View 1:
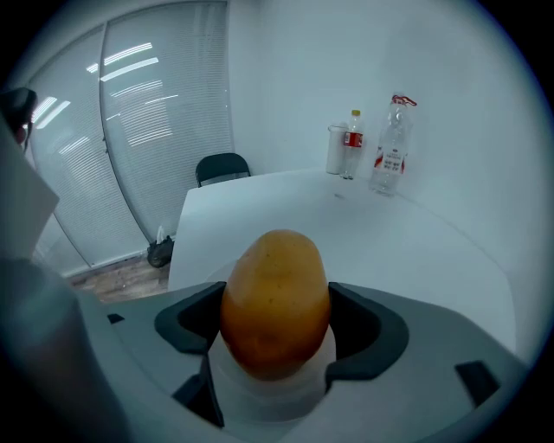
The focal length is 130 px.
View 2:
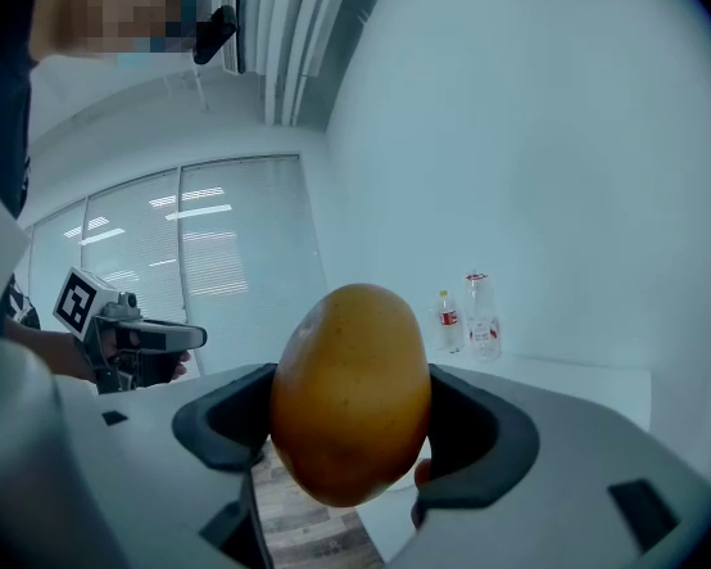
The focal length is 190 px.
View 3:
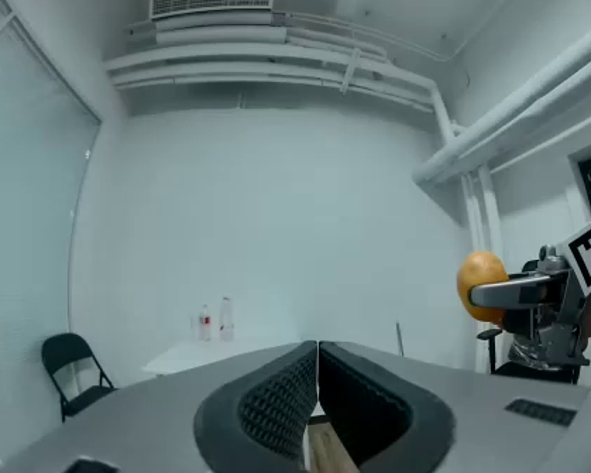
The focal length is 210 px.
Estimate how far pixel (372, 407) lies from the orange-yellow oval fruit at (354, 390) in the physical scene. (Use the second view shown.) 1.0 centimetres
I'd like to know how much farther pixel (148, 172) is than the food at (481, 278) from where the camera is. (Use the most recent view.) 139.0 centimetres
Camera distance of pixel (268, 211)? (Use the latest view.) 163.0 centimetres
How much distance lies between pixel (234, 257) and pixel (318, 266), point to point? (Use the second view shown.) 68.6 centimetres
